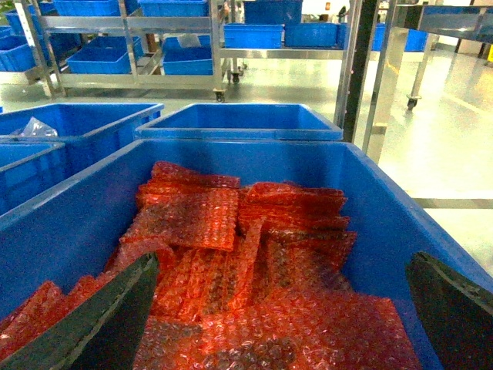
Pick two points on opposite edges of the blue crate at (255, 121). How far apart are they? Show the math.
True span: about 35.7 cm
Edges: (150, 121), (330, 121)
Span in pixels = 330 - 150 = 180 px
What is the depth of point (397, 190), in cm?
31.0
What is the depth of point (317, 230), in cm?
40.9
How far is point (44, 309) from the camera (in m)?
0.239
